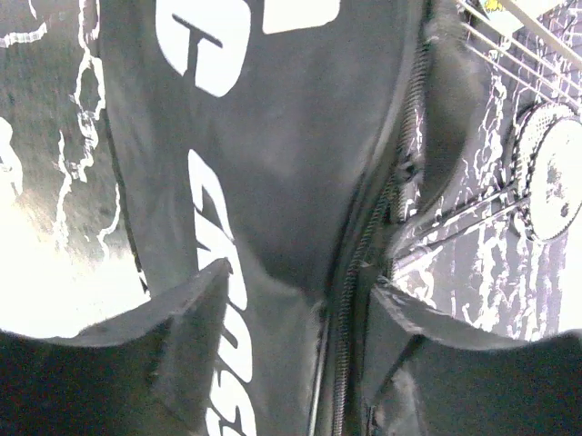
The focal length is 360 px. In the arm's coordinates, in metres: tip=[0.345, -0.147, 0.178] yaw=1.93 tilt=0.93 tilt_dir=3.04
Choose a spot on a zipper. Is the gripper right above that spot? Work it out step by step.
Zipper: pixel (359, 282)
Going straight down, the gripper lands at: (287, 267)
Gap right in the picture ≈ 0.006 m
Gap up in the picture ≈ 0.001 m
Picture right, in the arm's axes = (cos(yaw), sin(yaw)) = (cos(1.93), sin(1.93)) = (-0.352, 0.936)
Picture up, in the arm's axes = (-sin(yaw), cos(yaw)) = (-0.936, -0.352)
Move = gap right × picture right + gap up × picture up = 0.006 × (-0.352, 0.936) + 0.001 × (-0.936, -0.352) = (-0.003, 0.005) m
New position = tip + move = (0.345, -0.147) + (-0.003, 0.005) = (0.342, -0.142) m
Distance to move = √((-0.003)² + 0.005²) = 0.006 m
Lined up (within 0.02 m)? 0.006 < 0.02, so yes
